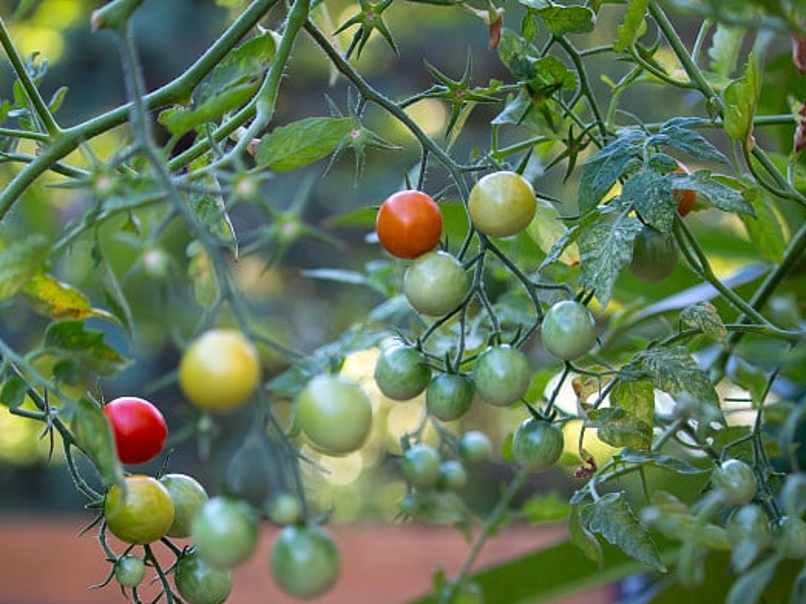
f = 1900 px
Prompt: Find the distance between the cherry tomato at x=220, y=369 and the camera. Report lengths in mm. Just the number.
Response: 560

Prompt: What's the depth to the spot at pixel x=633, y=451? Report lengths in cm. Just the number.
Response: 77.7

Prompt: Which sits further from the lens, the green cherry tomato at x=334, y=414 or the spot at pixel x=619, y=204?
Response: spot at pixel x=619, y=204

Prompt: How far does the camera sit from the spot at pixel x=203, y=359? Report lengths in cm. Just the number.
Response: 56.2

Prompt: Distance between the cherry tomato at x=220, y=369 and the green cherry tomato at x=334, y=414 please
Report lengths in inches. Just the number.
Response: 1.4

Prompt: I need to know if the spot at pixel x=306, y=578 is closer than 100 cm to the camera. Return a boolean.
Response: True

